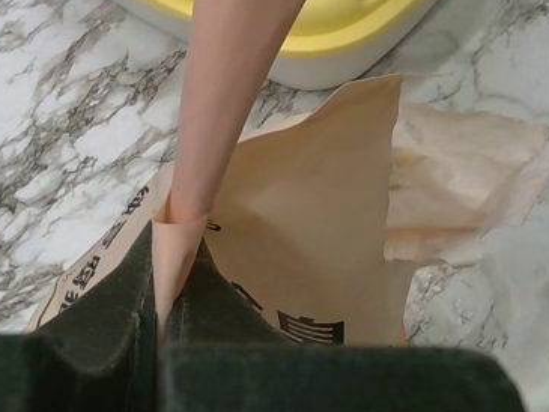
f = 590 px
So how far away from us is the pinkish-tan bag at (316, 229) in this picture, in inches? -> 6.1 inches
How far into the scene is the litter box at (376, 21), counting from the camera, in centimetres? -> 36.0 centimetres
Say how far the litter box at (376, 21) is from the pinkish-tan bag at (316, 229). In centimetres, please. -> 24.2 centimetres
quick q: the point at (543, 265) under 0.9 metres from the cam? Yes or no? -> yes
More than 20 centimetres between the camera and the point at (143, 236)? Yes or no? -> no
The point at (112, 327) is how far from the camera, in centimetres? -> 8.2 centimetres
